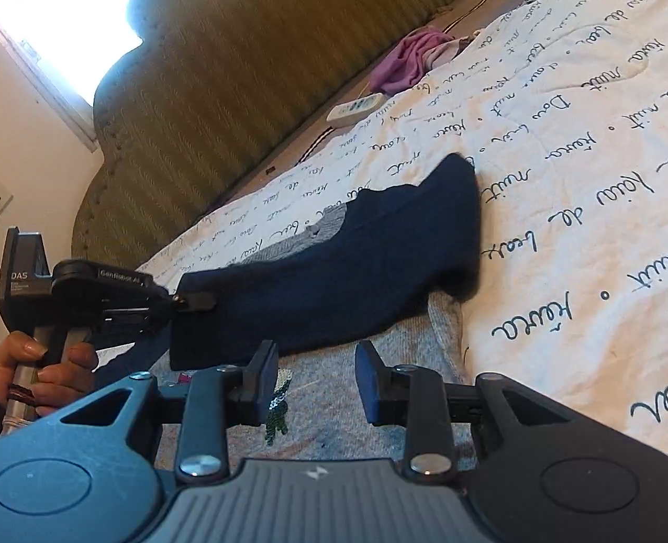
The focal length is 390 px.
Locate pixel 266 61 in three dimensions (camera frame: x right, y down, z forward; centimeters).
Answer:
(-21.2, -67.7, 111.7)

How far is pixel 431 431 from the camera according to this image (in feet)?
0.224

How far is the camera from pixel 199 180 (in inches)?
42.77

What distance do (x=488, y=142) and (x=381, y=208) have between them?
0.374 feet

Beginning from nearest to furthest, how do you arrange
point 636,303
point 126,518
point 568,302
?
point 126,518 → point 636,303 → point 568,302

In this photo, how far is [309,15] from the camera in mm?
1156

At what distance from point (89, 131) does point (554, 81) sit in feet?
3.839

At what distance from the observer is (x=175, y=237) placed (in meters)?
1.076

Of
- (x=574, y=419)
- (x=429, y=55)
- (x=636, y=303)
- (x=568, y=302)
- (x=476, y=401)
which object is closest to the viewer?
(x=574, y=419)

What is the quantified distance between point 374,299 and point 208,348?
0.156 meters

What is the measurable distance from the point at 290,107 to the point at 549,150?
1081mm

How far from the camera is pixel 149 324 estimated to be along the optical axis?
315 mm

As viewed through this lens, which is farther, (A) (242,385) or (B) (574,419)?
(A) (242,385)

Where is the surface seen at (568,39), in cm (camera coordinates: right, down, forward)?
(24.8, -23.8, 29.9)

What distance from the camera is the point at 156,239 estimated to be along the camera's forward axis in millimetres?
1052

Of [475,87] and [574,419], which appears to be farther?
[475,87]

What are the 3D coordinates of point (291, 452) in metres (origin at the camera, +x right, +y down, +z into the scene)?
(-0.024, 0.104, 0.207)

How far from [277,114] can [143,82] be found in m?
0.439

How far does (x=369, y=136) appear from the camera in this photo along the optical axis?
51.4cm

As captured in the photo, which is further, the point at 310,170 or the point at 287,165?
the point at 287,165

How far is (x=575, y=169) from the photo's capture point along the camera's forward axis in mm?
217

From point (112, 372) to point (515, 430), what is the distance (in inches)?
23.53

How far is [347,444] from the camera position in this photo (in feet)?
0.621
